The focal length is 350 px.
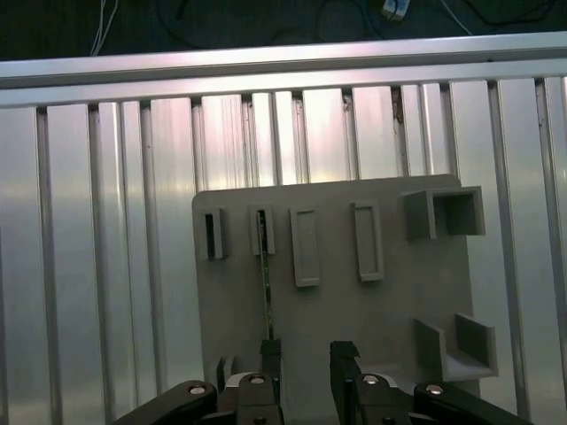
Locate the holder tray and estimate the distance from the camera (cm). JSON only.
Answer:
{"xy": [353, 311], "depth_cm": 26.2}

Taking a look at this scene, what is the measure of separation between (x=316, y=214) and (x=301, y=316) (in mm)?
77

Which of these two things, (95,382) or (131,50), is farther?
(131,50)

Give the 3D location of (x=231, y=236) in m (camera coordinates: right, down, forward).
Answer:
(-0.037, 0.014, 0.261)

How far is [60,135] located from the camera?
0.27 m

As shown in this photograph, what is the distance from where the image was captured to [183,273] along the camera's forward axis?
26.8cm

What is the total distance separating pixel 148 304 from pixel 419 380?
213mm

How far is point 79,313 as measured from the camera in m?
0.26

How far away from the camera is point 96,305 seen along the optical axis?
264 mm

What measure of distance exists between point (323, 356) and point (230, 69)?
233mm

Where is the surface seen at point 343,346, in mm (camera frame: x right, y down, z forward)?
(26, 55, 148)

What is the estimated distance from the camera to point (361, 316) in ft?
0.86

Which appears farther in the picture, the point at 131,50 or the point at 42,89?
the point at 131,50

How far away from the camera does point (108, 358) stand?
26.4 cm

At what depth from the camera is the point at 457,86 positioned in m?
0.28

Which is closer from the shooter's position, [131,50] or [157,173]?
[157,173]

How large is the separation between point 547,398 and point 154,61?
406mm

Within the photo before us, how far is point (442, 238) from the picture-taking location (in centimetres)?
26.8
